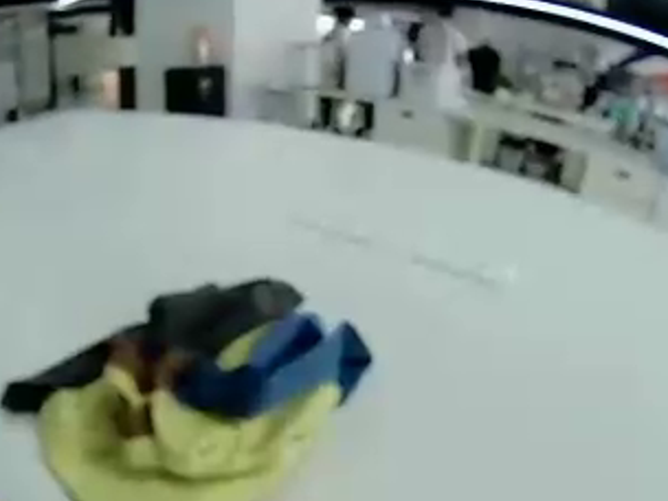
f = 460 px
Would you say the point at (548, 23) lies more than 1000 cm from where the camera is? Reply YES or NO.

NO

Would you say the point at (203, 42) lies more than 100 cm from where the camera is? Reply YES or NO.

YES

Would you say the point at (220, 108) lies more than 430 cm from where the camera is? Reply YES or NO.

NO

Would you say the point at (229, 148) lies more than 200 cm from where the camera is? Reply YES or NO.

NO

